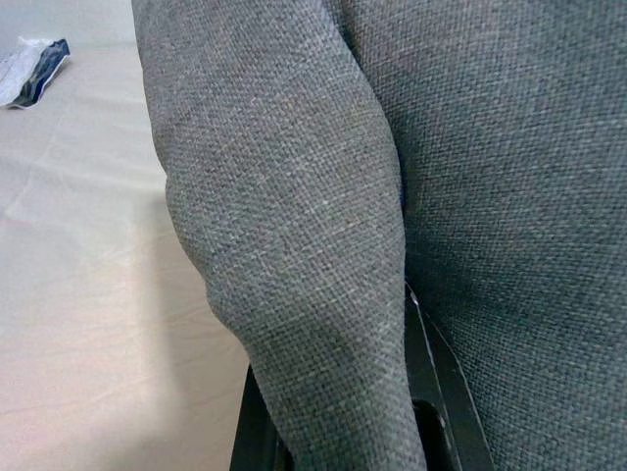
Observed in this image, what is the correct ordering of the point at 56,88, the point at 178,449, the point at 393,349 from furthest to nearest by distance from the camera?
the point at 56,88 > the point at 178,449 > the point at 393,349

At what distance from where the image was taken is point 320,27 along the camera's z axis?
0.067m

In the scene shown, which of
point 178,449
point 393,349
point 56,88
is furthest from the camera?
point 56,88

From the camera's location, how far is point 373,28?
71 millimetres

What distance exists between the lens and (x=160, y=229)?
33.4cm

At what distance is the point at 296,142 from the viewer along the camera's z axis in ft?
0.202

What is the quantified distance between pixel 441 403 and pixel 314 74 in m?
0.057

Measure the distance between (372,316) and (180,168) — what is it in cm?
4.1

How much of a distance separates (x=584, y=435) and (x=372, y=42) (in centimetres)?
7.4

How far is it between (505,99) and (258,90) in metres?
0.039

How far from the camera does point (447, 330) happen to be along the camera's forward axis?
0.266ft

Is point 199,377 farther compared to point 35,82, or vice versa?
point 35,82

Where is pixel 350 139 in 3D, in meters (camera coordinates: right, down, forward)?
(0.005, -0.015, 0.063)

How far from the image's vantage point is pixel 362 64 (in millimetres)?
73

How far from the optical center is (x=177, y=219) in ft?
0.221

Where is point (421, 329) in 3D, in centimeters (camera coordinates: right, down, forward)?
(2.0, 1.8, 7.6)

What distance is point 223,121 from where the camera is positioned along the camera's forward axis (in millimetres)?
65

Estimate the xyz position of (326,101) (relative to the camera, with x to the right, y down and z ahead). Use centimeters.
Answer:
(0.2, -2.1, 6.4)

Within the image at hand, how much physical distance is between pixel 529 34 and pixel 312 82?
0.034m

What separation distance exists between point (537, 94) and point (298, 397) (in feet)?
0.191

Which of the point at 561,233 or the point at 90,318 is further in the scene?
the point at 90,318

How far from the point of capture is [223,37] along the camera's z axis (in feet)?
0.228

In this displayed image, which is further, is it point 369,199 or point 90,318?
point 90,318
